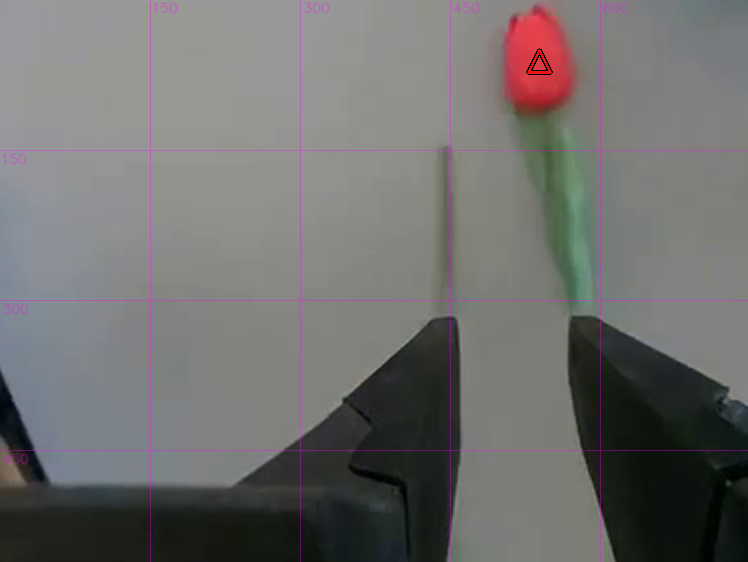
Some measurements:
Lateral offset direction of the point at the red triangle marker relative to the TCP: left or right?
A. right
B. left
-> A
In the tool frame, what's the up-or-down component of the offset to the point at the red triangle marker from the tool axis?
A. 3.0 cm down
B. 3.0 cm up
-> B
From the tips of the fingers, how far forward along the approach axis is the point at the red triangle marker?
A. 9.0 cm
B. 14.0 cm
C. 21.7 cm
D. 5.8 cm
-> C
